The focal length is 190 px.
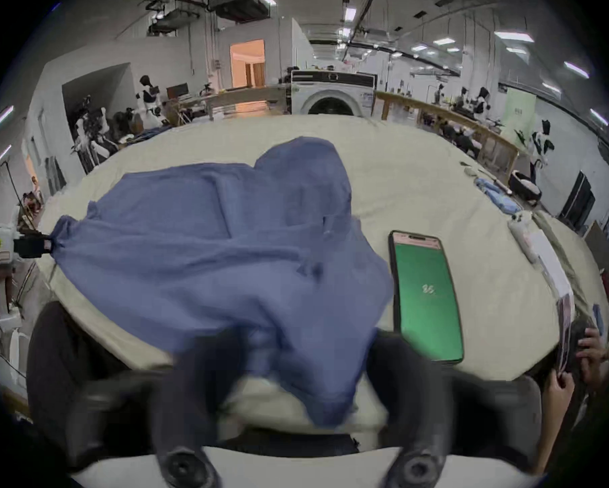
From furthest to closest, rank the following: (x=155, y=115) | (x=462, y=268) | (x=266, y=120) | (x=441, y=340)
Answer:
(x=155, y=115) → (x=266, y=120) → (x=462, y=268) → (x=441, y=340)

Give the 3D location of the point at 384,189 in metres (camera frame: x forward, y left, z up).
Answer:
(0.315, -0.143, 0.097)

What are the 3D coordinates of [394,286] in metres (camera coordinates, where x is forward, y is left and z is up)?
(0.184, -0.095, -0.045)

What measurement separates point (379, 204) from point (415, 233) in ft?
0.240

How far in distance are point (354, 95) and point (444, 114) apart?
28.22 inches

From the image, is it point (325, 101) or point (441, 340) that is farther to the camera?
point (325, 101)

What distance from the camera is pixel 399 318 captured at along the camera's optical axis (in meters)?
0.160

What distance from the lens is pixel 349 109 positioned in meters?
1.147

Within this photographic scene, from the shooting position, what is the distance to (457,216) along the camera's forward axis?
27.7cm

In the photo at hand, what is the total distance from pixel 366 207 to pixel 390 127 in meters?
0.718

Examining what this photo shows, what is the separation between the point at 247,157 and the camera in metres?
0.402

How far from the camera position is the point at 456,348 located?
0.130m

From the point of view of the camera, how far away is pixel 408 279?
0.188 meters

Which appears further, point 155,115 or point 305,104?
point 155,115

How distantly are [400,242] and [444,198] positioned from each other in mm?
208

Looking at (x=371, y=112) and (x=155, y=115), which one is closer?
(x=371, y=112)

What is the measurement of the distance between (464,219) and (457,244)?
0.296 ft

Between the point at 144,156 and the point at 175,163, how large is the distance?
0.321 metres

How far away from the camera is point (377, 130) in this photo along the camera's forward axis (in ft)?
2.112

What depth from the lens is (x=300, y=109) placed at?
1192 mm

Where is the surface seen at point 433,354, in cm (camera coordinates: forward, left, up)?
(13.1, -11.9, -10.1)

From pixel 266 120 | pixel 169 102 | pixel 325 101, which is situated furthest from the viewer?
pixel 169 102

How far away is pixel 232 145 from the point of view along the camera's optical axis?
0.477m
